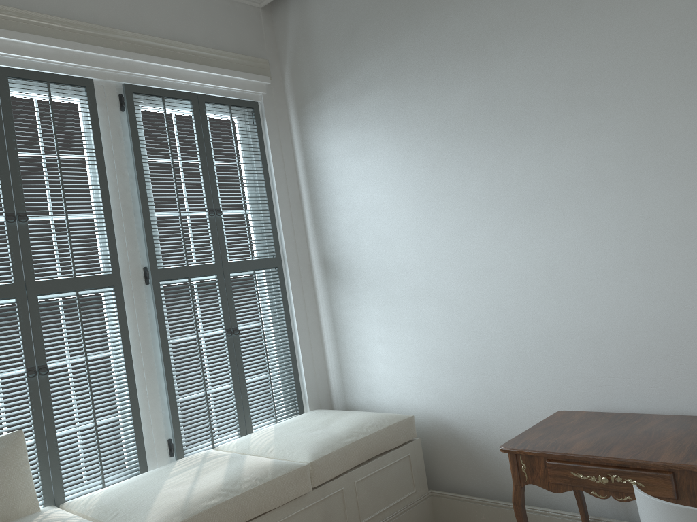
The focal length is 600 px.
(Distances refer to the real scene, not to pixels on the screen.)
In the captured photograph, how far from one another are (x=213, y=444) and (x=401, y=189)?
1691 mm

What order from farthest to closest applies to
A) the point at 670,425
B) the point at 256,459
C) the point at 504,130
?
the point at 504,130 > the point at 256,459 > the point at 670,425

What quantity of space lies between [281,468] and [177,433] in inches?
29.5

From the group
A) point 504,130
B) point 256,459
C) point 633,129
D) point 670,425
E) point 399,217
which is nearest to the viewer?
point 670,425

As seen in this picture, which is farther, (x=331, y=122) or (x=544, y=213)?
(x=331, y=122)

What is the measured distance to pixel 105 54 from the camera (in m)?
3.01

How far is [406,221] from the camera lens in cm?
329

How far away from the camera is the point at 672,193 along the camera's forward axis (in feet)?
7.80

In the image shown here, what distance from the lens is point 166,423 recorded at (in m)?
3.06

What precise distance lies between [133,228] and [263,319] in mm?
914

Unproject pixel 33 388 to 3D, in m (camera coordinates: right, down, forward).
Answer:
(-1.35, 0.55, 2.58)

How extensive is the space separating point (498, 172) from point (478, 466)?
1.50 m

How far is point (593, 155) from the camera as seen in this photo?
2.57 meters

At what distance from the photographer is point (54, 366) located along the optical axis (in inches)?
105

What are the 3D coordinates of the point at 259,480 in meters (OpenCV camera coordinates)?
(-0.36, 0.90, 2.45)

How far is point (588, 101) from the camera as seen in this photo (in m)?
2.57

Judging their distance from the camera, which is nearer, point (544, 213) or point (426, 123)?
point (544, 213)

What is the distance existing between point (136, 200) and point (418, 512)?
2.17 m

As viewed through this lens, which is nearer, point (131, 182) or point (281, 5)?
point (131, 182)

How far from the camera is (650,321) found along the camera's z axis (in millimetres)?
2474

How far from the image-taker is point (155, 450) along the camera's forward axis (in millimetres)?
2994

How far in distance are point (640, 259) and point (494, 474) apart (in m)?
1.30

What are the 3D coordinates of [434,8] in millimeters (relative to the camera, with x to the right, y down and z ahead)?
(436, -1281, 3058)
